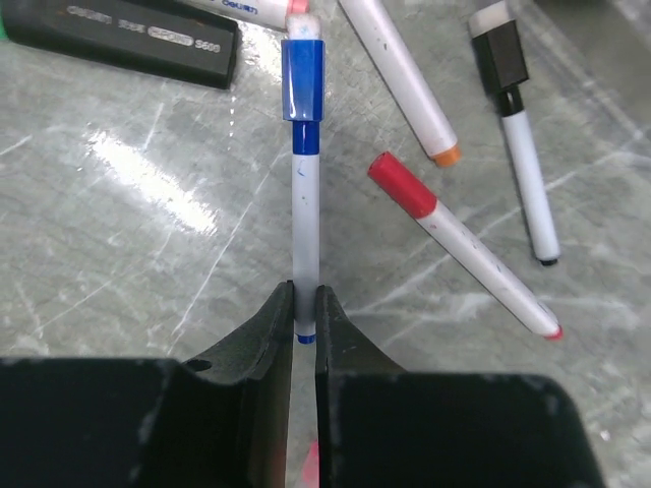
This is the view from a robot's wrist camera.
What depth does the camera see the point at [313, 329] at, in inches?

5.5

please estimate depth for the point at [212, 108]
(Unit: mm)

155

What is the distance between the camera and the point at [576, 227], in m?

0.183

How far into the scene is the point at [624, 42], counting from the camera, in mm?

162

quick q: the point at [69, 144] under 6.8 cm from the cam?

no

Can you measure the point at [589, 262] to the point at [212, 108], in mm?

185

